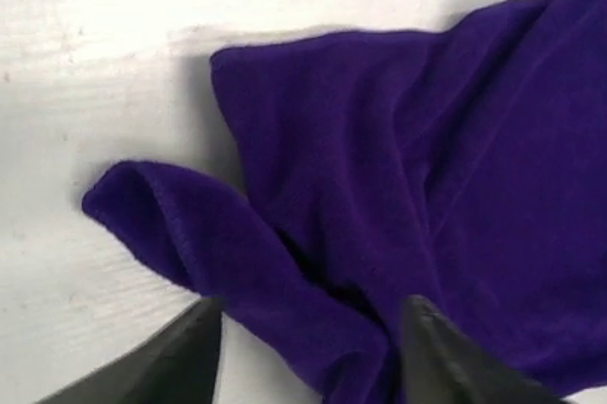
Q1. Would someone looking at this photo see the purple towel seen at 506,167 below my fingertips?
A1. no

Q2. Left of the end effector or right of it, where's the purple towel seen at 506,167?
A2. right

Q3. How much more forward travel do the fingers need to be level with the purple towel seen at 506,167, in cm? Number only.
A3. 16.4

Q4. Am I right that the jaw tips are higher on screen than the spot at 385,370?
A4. yes

